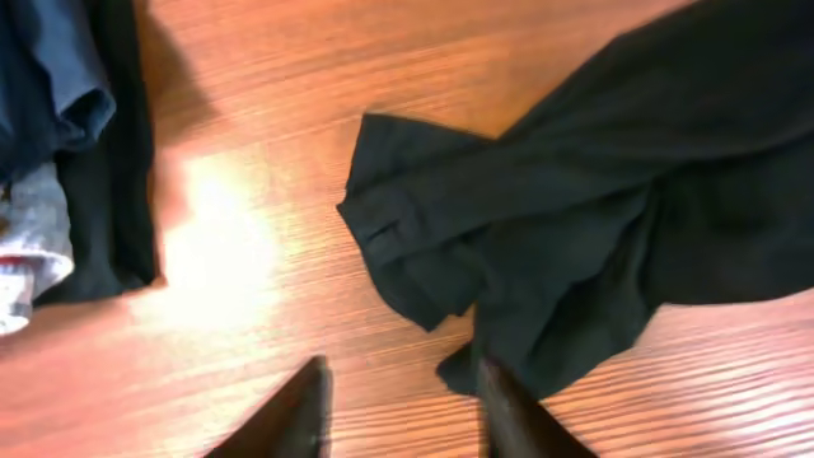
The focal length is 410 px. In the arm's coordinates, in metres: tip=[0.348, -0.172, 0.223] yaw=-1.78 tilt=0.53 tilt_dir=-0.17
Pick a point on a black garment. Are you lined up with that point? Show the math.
Black garment: at (631, 208)
Spot straight below the gripper: (412, 295)
Gap right in the image ≈ 0.166 m
Gap up in the image ≈ 0.068 m
Image right, in the arm's axes = (cos(yaw), sin(yaw)) = (cos(-1.78), sin(-1.78)) = (-0.208, -0.978)
Image up, in the arm's axes = (-sin(yaw), cos(yaw)) = (0.978, -0.208)
Move = gap right × image right + gap up × image up = 0.166 × (-0.208, -0.978) + 0.068 × (0.978, -0.208) = (0.032, -0.176) m
New position = tip + move = (0.348, -0.172) + (0.032, -0.176) = (0.380, -0.348) m
Length of the move = √(0.032² + (-0.176)²) = 0.179 m
Lined up (within 0.02 m)? 0.179 ≥ 0.02, so no
